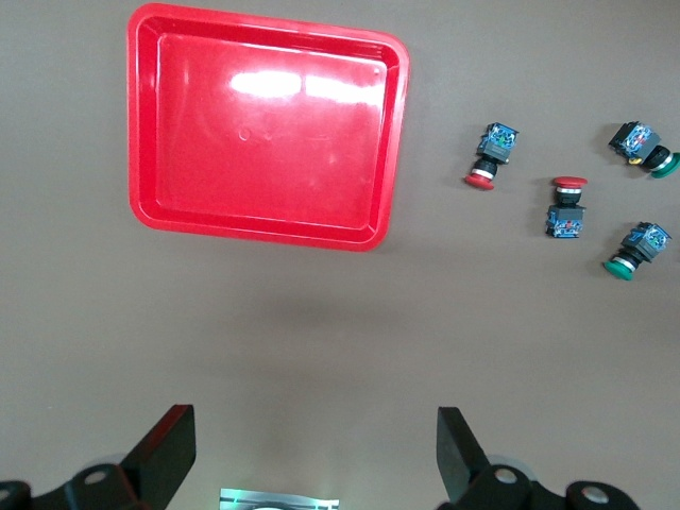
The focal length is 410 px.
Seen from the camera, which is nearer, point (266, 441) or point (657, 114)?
point (657, 114)

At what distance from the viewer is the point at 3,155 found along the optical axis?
0.529 meters

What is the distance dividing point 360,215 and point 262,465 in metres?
0.430

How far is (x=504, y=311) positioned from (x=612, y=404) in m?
0.241

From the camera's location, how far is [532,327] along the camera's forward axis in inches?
23.50

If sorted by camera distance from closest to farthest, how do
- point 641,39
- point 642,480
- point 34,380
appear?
1. point 641,39
2. point 34,380
3. point 642,480

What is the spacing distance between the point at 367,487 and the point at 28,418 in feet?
1.771

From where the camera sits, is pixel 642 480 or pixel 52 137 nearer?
pixel 52 137

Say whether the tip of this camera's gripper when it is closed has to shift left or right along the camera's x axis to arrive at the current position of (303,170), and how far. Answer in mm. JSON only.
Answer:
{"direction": "left", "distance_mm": 42}

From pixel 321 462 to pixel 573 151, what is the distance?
586 millimetres

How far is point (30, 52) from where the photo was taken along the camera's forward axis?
49.9 cm

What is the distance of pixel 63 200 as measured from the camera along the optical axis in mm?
544

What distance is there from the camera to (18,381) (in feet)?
2.008

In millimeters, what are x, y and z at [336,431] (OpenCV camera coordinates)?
(-11, 268, 638)

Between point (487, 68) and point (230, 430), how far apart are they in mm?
629

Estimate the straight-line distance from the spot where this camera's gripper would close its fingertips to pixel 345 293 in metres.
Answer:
0.417

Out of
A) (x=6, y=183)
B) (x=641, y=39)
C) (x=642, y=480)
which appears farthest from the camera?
(x=642, y=480)

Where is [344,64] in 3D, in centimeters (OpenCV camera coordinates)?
(0.2, -24.1, 50.5)

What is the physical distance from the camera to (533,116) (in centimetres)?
52.4

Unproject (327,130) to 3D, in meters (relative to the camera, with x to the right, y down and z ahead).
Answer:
(-0.020, -0.165, 0.525)

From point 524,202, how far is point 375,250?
210 mm

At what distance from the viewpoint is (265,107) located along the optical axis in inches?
20.38

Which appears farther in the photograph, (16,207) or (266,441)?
(266,441)

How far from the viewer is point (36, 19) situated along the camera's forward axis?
0.490 meters

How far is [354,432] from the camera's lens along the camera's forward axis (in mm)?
639

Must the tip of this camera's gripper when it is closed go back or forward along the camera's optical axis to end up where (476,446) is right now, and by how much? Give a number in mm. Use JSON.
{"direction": "back", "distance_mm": 43}

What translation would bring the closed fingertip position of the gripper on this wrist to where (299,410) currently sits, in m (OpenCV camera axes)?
(-0.057, 0.169, 0.464)
